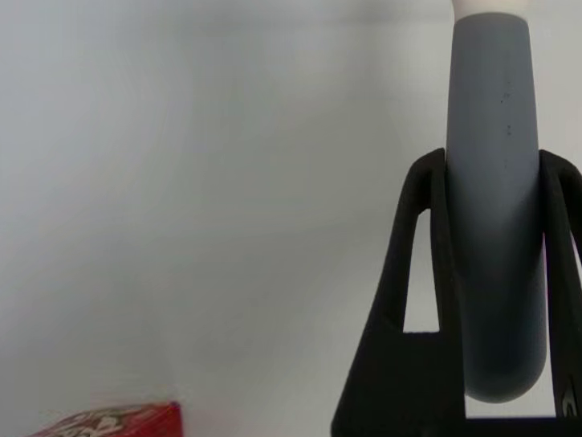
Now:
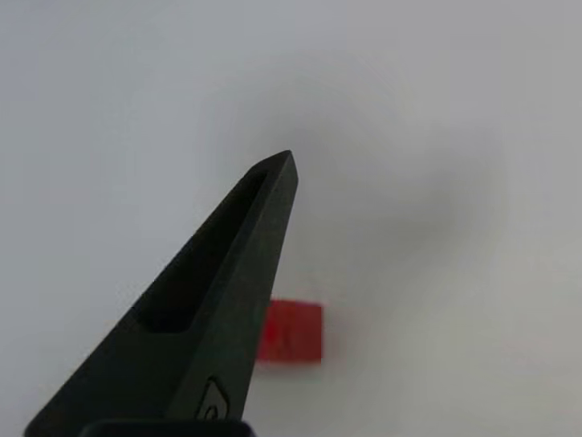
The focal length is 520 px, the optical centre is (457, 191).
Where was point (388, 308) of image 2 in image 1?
[273, 403]
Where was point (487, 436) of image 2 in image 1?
out of view
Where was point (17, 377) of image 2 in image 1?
out of view
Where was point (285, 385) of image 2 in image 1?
out of view
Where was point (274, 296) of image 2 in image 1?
[104, 393]
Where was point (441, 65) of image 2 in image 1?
[335, 33]
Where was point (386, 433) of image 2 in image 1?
out of view
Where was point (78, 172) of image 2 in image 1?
out of view
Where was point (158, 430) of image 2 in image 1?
on the gripper
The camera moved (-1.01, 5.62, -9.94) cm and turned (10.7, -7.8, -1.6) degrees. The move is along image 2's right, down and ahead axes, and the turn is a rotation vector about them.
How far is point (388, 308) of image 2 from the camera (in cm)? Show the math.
Match in image 1: (273, 403)
Lens distortion: small
With the camera's turn undone = (273, 403) rotated by (-10.7, 7.8, 1.6) degrees = (328, 511)
Disparity in y = 511 - 308 = 203 px
Pixels from centre = 511 - 191 = 320 px
Depth = (focal length * move down - pixels from centre * move ahead) / disparity = (520 * 5.62 - 320 * (-9.94)) / 203 = (2922.4 - (-3180.8)) / 203 = 6103.2 / 203 = 30.1 cm
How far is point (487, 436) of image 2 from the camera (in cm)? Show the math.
Match in image 1: out of view, so can't triangulate
Depth: about 27.4 cm
